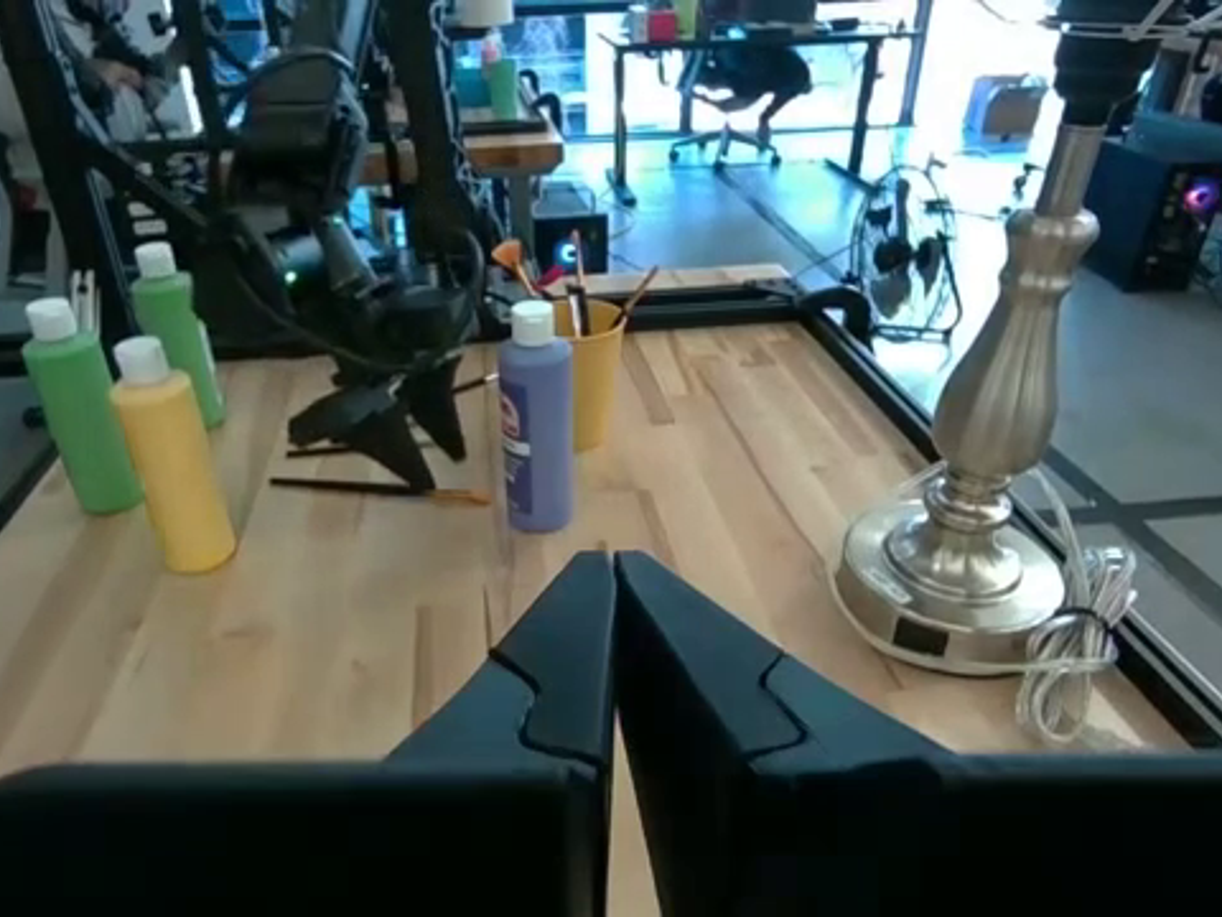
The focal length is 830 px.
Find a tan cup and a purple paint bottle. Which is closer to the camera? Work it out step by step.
Tan cup: at (599, 345), depth ≈ 63.8 cm
Purple paint bottle: at (538, 357), depth ≈ 53.1 cm
Compare the depths: 53.1 < 63.8
Closer: purple paint bottle
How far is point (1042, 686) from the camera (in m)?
0.43
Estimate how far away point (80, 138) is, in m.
0.74
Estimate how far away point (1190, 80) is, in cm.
302.1
